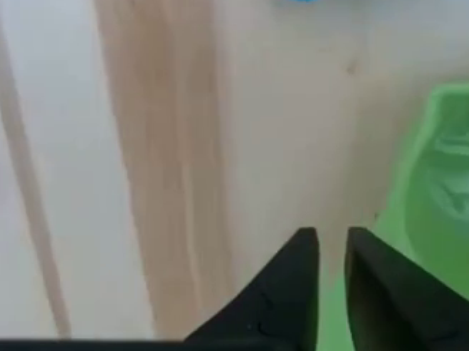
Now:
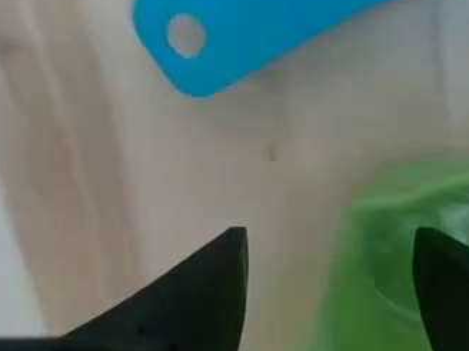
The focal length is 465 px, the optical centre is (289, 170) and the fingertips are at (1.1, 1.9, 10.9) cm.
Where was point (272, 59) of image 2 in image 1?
out of view
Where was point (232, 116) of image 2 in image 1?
[319, 28]
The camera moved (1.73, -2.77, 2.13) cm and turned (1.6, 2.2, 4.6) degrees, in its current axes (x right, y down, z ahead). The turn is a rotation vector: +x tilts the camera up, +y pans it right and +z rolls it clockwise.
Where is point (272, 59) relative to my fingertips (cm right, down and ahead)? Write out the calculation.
Match in image 1: out of view, so can't triangulate
Depth by eye ~ 12.9 cm
Right of the camera = (x - centre x) * depth / focal length = (272 - 289) * 12.9 / 465 = -0.5 cm
Down from the camera = (y - centre y) * depth / focal length = (59 - 170) * 12.9 / 465 = -3.1 cm
From the fingertips = (right, down, depth) - fingertips = (-0.5, -3.1, 12.9) - (1.1, 1.9, 10.9) = (-1.6, -5.0, 2.0) cm
Between the fingers? no
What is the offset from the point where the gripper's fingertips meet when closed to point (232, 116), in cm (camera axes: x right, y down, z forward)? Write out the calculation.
Match in image 1: (319, 28)
Lens distortion: small
Without the rotation = (319, 28) rotated by (-1.6, -2.2, -4.6) degrees = (290, 41)
Disparity in y = 41 - 116 = -75 px
Pixels from centre = 41 - 170 = -129 px
Depth = (focal length * move down - pixels from centre * move ahead) / disparity = (465 * (-2.77) - (-129) * 2.13) / (-75) = (-1288.05 - (-274.77)) / (-75) = -1013.28 / (-75) = 13.5 cm
Right of the camera = (x - centre x) * depth / focal length = (232 - 289) * 13.5 / 465 = -1.7 cm
Down from the camera = (y - centre y) * depth / focal length = (116 - 170) * 13.5 / 465 = -1.6 cm
From the fingertips = (right, down, depth) - fingertips = (-1.7, -1.6, 13.5) - (1.1, 1.9, 10.9) = (-2.8, -3.5, 2.6) cm
Between the fingers? no
